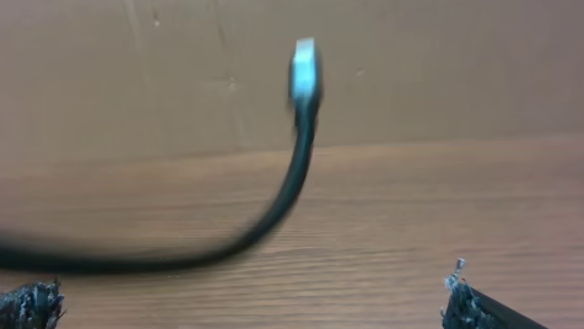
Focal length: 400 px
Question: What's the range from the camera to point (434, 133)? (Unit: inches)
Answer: Roughly 24.2 in from the viewpoint.

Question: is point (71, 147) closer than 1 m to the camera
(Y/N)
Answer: Y

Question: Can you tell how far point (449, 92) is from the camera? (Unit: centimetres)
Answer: Depth: 58.7 cm.

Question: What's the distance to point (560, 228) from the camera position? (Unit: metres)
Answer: Around 0.405 m.

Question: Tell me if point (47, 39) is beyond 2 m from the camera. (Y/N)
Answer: N

